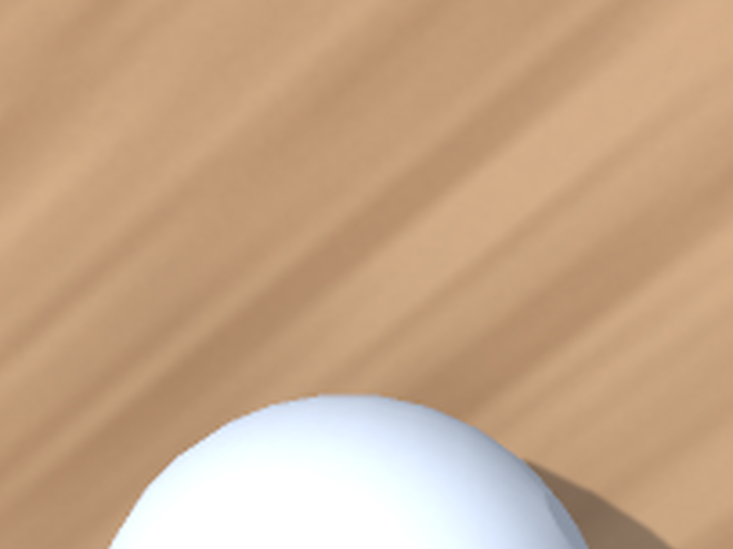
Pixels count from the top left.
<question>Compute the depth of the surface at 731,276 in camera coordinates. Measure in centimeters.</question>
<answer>Depth: 11.0 centimeters.</answer>
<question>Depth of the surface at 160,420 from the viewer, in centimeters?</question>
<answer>The surface at 160,420 sits about 11.2 centimeters away.</answer>
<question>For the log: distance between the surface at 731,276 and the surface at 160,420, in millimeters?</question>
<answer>About 39 millimeters, straight-line.</answer>
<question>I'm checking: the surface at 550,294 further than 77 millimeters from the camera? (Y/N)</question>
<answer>Y</answer>
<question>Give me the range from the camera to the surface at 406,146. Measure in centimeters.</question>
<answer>Approximately 10.4 centimeters.</answer>
